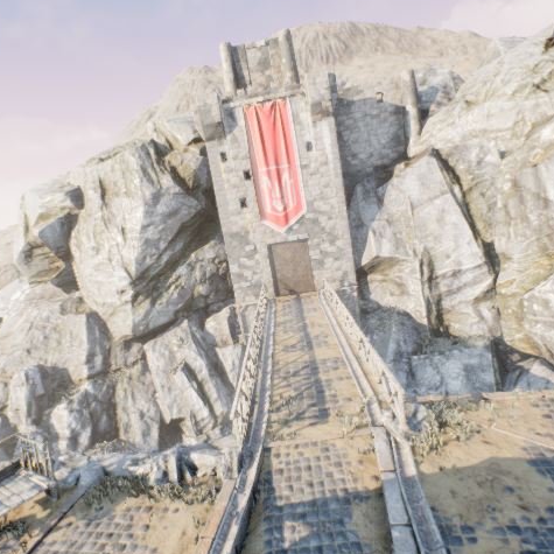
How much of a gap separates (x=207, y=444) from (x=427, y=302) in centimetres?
1901

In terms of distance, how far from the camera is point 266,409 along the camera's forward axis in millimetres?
11751

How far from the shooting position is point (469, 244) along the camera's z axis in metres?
24.5

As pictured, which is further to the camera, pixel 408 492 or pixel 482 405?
pixel 482 405

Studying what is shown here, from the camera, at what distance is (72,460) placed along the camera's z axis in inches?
414

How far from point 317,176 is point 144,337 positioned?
18.0 meters

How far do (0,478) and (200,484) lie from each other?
5101 mm

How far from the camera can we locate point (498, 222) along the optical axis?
2428 centimetres

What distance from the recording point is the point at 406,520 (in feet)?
23.0

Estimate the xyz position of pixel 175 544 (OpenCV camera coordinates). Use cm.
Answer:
(-206, 539, 740)

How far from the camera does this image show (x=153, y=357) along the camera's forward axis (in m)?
27.4

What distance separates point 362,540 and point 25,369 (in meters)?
27.1

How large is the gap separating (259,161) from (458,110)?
14.2m

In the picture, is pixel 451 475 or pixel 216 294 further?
pixel 216 294

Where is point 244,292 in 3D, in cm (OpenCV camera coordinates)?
(-251, 114, 2783)

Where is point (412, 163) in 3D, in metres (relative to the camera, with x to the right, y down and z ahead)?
(9.78, -8.23, 27.67)

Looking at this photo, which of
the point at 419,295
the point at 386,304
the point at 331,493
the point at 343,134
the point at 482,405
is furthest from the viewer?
the point at 343,134

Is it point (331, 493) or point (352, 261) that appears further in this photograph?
point (352, 261)

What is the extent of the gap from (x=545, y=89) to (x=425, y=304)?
49.7ft

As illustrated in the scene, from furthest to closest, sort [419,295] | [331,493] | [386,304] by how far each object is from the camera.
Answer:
[386,304]
[419,295]
[331,493]

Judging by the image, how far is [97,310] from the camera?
29.4m

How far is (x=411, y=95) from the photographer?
27864 mm

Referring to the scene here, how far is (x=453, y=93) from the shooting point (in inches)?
1120
